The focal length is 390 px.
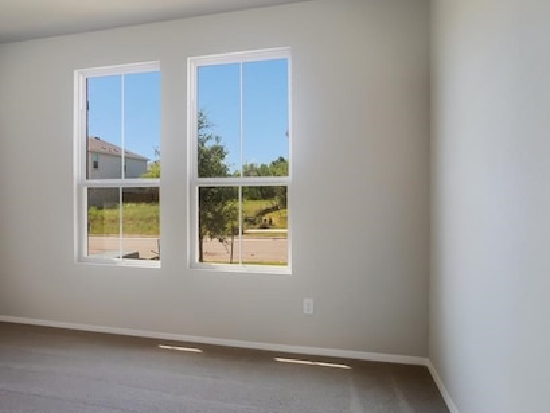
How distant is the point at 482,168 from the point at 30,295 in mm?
3958

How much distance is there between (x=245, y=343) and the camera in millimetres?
3353

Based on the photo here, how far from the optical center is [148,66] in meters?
3.50

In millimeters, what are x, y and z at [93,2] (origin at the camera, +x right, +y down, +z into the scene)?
(-1463, -1648, 2902)

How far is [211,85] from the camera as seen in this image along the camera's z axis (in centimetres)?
345

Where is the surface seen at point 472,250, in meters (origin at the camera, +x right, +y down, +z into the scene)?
(0.96, 0.22, 2.15)

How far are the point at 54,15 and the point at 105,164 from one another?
1.39m

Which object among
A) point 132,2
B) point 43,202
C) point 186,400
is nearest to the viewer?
point 186,400

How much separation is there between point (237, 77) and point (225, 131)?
486mm

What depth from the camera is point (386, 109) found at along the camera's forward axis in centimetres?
314

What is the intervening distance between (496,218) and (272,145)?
1.92 metres

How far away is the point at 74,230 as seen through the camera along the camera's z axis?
3.59 m

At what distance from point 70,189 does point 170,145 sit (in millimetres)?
1134

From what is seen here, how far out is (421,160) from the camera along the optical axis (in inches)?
123

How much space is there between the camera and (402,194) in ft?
10.3

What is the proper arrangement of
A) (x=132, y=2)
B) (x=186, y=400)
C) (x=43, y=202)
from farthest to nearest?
1. (x=43, y=202)
2. (x=132, y=2)
3. (x=186, y=400)

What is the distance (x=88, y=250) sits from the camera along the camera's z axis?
3686 millimetres

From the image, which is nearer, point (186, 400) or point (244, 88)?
point (186, 400)

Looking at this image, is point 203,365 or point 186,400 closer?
point 186,400

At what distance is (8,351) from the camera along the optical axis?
9.78 ft

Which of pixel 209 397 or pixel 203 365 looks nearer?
pixel 209 397

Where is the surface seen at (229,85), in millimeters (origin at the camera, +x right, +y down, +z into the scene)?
(-424, -1084, 3433)

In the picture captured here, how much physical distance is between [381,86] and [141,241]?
2.45 meters
